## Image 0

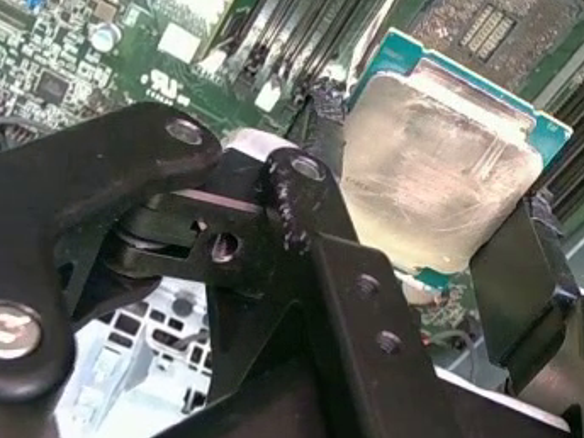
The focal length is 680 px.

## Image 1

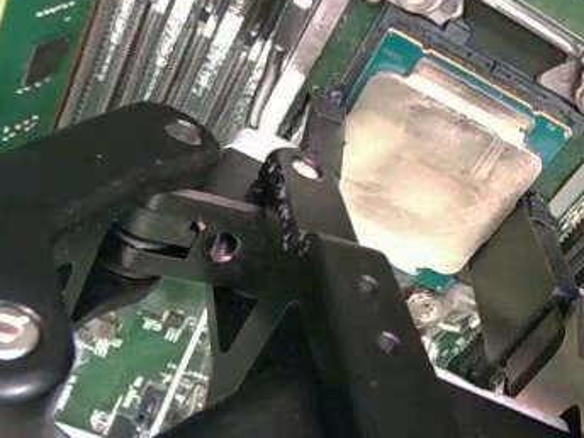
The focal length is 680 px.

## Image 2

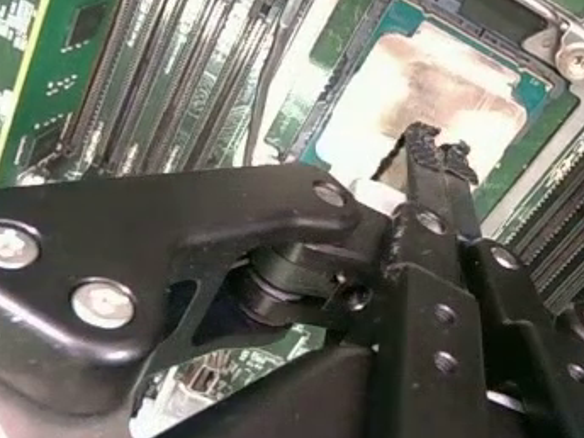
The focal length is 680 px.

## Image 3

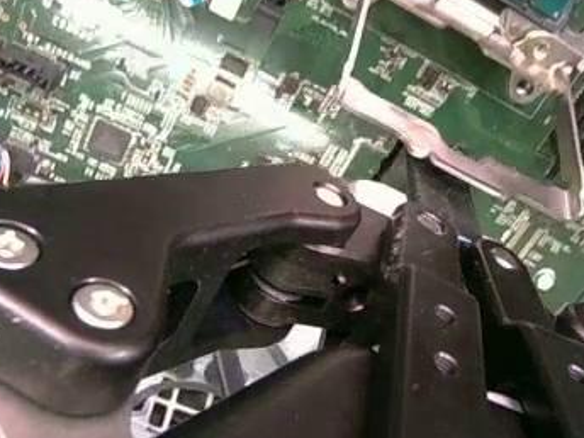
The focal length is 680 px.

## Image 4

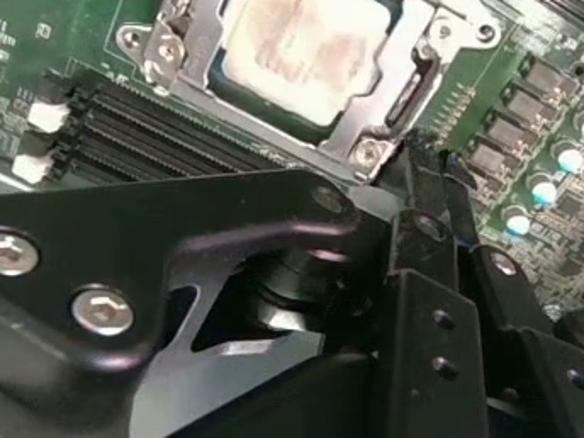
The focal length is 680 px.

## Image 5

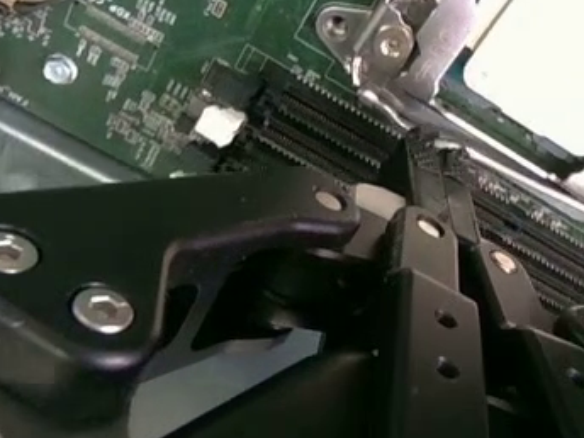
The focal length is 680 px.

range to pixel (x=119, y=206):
0.09 meters
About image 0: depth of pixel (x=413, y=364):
0.08 meters
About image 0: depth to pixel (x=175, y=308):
0.35 meters
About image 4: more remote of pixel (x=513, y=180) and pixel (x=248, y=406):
pixel (x=513, y=180)
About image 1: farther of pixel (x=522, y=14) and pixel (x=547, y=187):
pixel (x=547, y=187)
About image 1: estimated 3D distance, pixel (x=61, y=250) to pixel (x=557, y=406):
0.07 meters
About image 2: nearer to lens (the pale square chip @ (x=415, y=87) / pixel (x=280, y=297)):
pixel (x=280, y=297)
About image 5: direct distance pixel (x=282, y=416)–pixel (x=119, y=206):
0.03 meters
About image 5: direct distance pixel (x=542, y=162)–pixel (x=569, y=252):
0.03 meters
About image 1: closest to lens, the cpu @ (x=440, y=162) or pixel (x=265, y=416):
pixel (x=265, y=416)
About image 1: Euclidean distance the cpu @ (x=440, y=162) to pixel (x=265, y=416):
0.08 meters
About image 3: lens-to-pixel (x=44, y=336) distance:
0.07 meters
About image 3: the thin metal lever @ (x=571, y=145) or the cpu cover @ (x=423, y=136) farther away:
the thin metal lever
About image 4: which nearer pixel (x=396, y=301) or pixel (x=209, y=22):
pixel (x=396, y=301)
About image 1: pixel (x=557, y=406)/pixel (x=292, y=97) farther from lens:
pixel (x=292, y=97)
